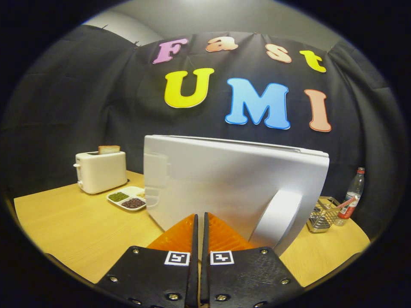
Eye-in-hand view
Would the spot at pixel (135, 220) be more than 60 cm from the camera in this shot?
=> no
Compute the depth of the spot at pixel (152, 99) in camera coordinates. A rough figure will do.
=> 77 cm
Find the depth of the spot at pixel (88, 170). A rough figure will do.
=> 36 cm
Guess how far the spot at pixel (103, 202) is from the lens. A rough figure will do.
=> 34 cm
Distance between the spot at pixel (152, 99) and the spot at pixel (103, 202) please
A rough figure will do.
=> 71 cm
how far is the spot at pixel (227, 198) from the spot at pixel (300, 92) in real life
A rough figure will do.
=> 80 cm
